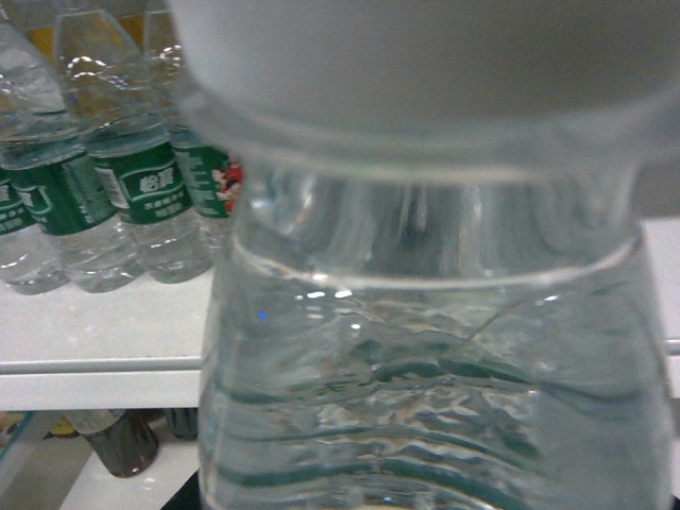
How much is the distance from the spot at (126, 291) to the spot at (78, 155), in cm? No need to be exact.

I get 12 centimetres.

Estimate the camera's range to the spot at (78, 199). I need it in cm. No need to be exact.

Looks like 31 centimetres.

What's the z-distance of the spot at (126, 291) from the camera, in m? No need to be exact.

The camera is 0.36 metres from the spot at (126, 291).

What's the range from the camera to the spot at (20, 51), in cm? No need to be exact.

Depth: 28 centimetres.

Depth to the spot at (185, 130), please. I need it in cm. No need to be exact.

That's 27 centimetres.

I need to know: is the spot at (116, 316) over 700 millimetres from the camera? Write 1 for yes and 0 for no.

0

